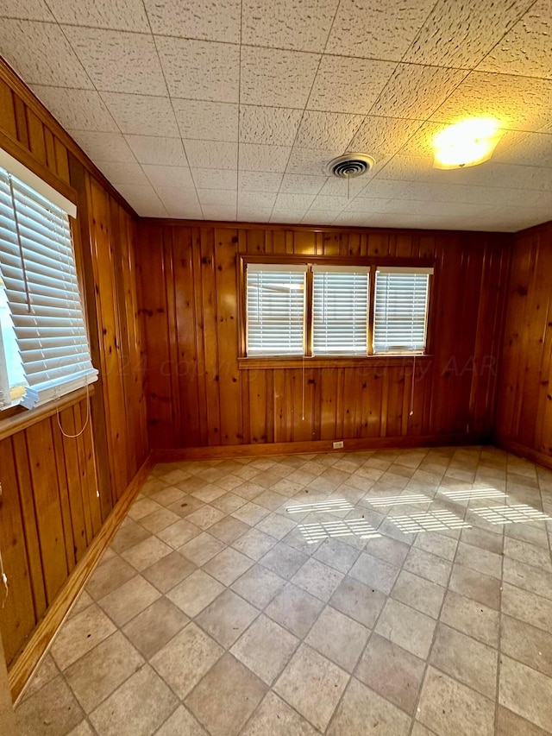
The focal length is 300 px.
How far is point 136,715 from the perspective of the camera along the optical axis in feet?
3.42

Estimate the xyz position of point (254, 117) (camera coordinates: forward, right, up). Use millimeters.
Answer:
(1431, -102, 1207)

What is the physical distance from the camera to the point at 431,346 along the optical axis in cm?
332

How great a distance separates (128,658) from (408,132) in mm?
2785

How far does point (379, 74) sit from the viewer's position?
1180 mm

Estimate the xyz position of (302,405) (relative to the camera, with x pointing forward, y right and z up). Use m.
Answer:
(3.23, 0.29, -0.40)

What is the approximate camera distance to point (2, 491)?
3.68 feet

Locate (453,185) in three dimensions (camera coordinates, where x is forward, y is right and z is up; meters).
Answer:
(2.12, 1.27, 1.31)

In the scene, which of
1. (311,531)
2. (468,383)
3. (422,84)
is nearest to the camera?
(422,84)

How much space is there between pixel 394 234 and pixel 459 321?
48.0 inches

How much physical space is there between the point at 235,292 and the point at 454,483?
2711 mm

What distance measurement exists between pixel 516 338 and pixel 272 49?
3.55 metres

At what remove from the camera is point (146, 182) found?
210 cm

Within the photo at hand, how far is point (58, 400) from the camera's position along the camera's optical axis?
4.87 feet

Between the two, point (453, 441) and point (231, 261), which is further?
point (453, 441)

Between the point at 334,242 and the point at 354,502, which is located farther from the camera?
the point at 334,242

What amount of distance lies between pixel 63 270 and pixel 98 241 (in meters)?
0.61

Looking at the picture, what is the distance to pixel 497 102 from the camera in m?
1.33

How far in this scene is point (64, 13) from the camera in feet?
3.09

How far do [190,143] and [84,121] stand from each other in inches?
19.7

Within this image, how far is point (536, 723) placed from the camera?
3.36 ft

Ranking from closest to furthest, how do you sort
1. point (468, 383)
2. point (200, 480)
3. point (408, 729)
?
point (408, 729)
point (200, 480)
point (468, 383)

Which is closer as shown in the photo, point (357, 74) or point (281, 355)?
point (357, 74)
